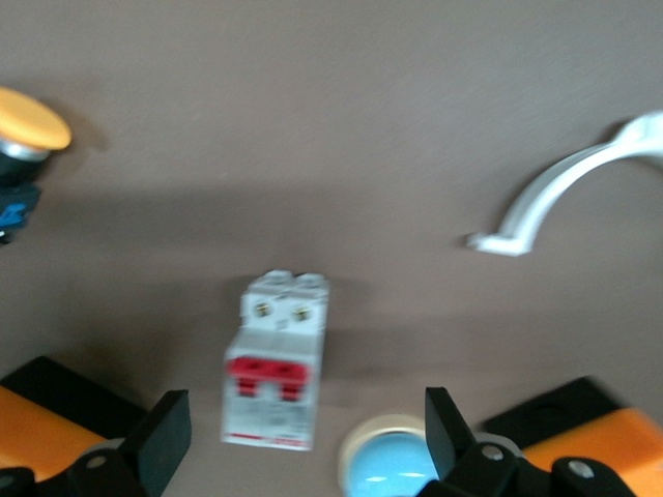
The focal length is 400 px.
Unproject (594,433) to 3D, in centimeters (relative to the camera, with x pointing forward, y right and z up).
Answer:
(19.4, 12.7, -9.0)

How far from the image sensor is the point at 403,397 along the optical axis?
9.25 inches

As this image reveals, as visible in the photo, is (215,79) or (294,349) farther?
(215,79)

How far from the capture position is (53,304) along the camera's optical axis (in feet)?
0.761

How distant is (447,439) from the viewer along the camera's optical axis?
11.8 centimetres

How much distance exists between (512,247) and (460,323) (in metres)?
0.054

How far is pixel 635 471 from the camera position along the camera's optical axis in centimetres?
17.1

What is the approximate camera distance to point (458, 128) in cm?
20.3

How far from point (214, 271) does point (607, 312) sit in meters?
0.219

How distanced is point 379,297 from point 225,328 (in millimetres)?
90

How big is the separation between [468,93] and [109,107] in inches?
7.29

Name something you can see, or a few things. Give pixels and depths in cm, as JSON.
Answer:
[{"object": "white red-levered circuit breaker", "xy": [274, 360], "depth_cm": 16.1}]

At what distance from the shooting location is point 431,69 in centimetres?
19.8

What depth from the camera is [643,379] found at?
0.227 meters

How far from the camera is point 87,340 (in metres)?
0.235

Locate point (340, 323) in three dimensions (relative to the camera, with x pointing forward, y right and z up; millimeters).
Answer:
(227, 4, -42)

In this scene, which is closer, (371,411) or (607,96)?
(607,96)

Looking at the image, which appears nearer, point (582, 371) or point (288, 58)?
point (288, 58)
